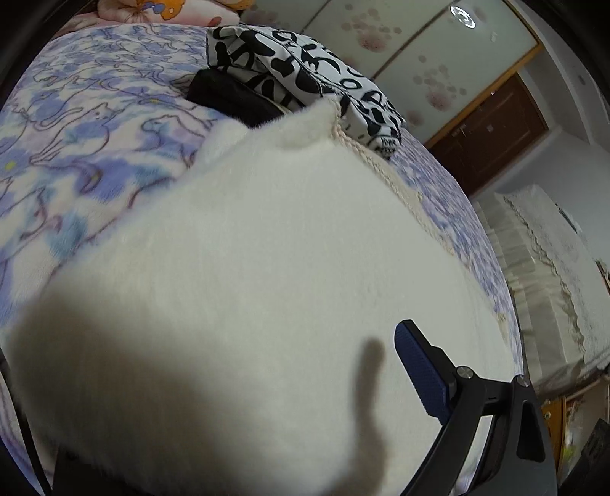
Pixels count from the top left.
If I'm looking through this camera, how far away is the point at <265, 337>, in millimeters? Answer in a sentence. The estimated depth of the point at <265, 337> from the camera is 102 mm.
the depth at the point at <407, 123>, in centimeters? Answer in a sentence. Along the camera's viewing axis, the point at <407, 123> is 158.6 cm out.
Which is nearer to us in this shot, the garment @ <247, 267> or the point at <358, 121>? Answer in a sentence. Out of the garment @ <247, 267> and the point at <358, 121>, closest to the camera is the garment @ <247, 267>.
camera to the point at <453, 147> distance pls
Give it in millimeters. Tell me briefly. The point at <453, 147> sits 2024 mm from the camera.
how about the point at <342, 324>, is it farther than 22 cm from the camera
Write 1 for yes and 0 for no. 0
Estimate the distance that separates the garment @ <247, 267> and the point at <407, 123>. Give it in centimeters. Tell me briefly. The garment @ <247, 267> and the point at <407, 123> are 206.2 cm apart.
